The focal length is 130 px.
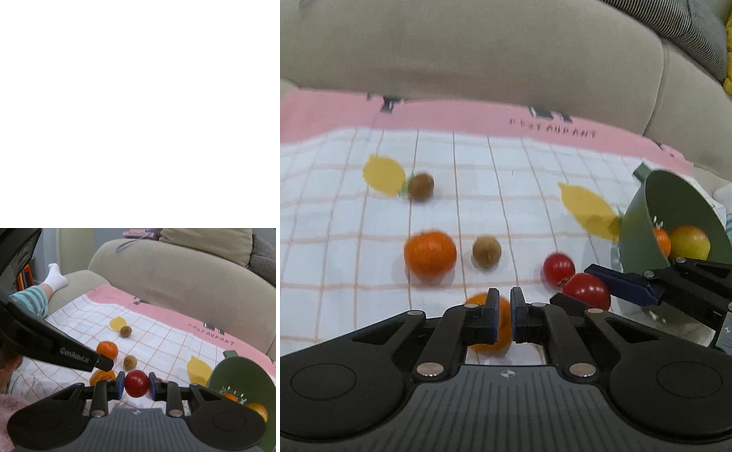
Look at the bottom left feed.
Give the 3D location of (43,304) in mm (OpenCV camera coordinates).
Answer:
(-271, -103, 303)

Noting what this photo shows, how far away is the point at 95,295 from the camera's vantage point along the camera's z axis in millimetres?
505

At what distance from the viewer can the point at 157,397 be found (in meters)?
0.099

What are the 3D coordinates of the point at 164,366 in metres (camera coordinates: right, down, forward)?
(0.053, 0.052, 0.261)

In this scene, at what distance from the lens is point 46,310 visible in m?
0.336

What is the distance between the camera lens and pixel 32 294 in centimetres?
26.0

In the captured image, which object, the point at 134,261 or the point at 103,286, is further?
the point at 103,286

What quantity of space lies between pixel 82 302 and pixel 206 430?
0.520 m

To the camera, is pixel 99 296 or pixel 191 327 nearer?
pixel 191 327

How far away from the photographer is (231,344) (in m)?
0.342

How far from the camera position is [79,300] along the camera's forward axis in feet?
1.506

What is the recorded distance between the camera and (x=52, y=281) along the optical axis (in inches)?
15.90

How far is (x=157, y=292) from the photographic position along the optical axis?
0.497 m

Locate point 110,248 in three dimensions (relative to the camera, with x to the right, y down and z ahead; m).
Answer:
(-0.140, -0.472, 0.556)

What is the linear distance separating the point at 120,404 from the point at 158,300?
16.43 inches

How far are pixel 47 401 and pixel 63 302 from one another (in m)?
0.458

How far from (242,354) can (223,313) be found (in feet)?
0.533

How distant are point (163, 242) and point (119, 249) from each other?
0.207 metres

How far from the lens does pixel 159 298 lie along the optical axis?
19.67 inches

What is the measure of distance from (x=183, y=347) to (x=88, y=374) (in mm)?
224

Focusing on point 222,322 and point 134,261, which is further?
point 134,261

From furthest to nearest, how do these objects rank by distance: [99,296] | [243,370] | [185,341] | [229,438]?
[99,296] → [185,341] → [243,370] → [229,438]

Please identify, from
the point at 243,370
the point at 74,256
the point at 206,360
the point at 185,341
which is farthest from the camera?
the point at 74,256
